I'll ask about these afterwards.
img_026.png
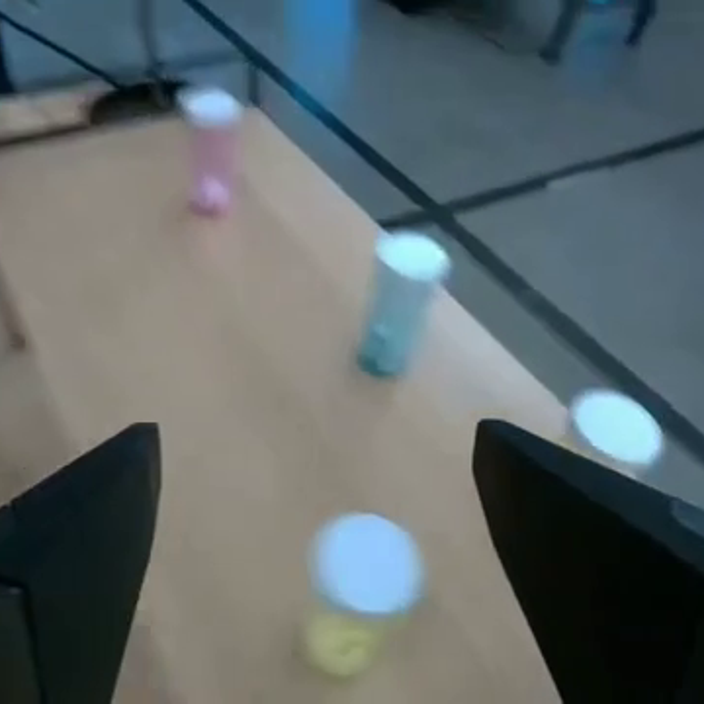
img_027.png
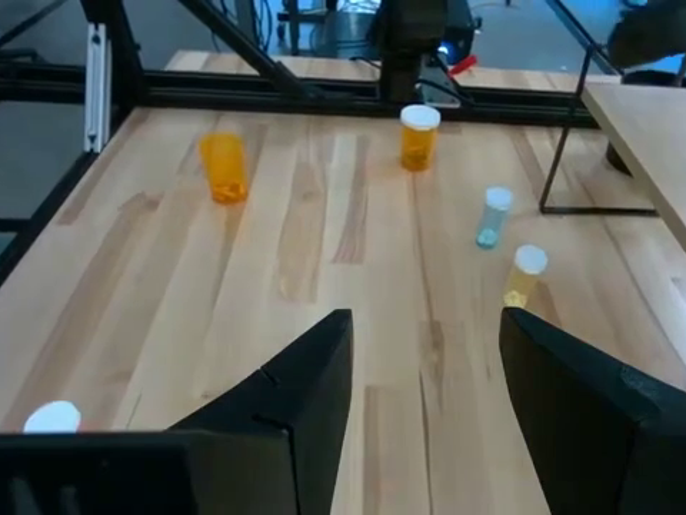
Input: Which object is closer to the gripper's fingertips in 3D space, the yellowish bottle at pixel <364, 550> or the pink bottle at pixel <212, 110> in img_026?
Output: the yellowish bottle
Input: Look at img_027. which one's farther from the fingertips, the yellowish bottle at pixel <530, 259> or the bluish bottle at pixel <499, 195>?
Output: the bluish bottle
